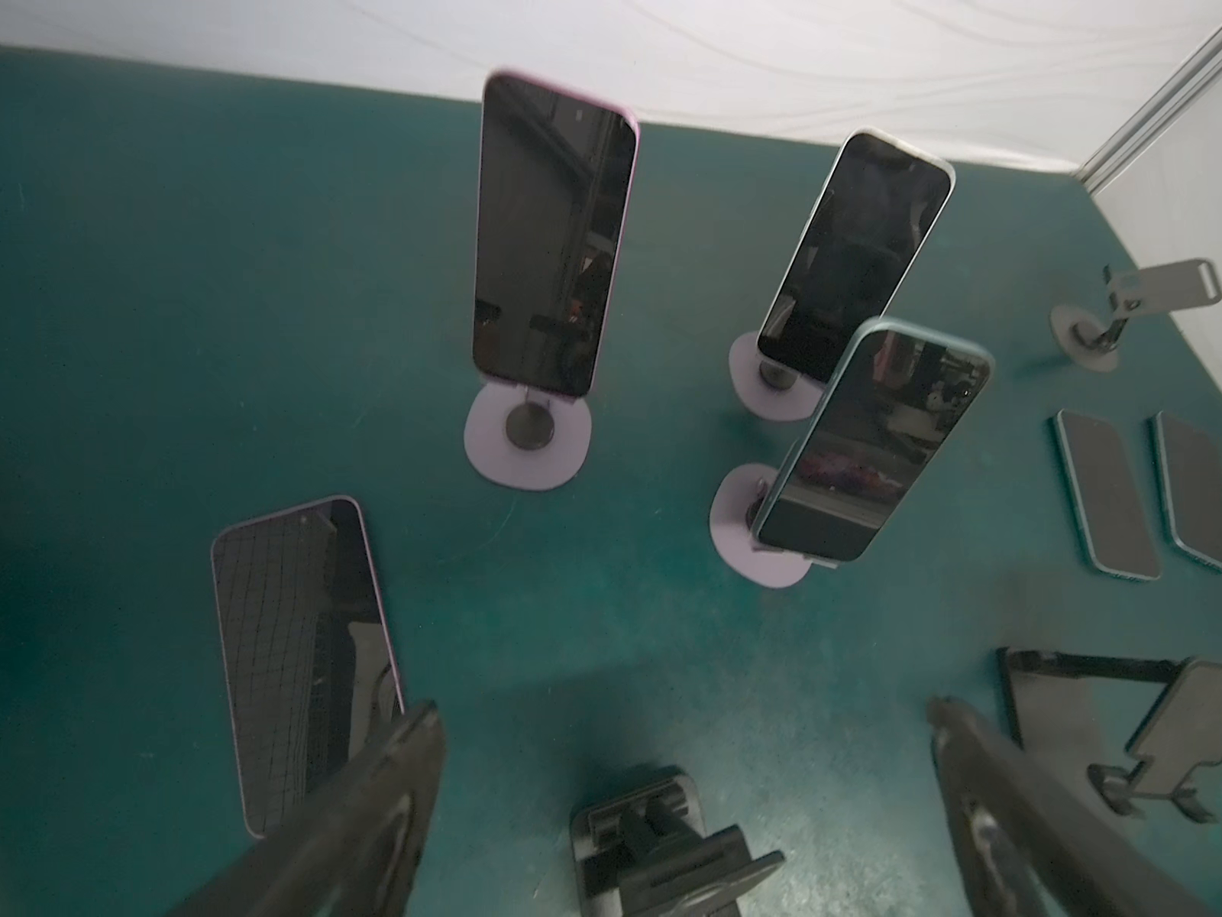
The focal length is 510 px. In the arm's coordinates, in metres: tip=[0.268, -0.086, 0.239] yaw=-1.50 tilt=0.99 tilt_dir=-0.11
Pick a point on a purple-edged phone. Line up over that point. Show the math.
Purple-edged phone: pixel (300, 609)
Where the gripper would land: (581, 736)
Gap right in the image: about -0.153 m
Gap up in the image: about 0.056 m
Image right, in the arm's axes = (cos(yaw), sin(yaw)) = (cos(-1.50), sin(-1.50)) = (0.071, -0.997)
Image up, in the arm's axes = (-sin(yaw), cos(yaw)) = (0.997, 0.071)
Move = gap right * image right + gap up * image up = -0.153 * (0.071, -0.997) + 0.056 * (0.997, 0.071) = (0.045, 0.157) m
Goal = tip + move = (0.268, -0.086) + (0.045, 0.157) = (0.313, 0.071) m
Distance to move = sqrt(0.045^2 + 0.157^2) = 0.163 m
Lined up already (within 0.02 m)? 0.163 >= 0.02, so no
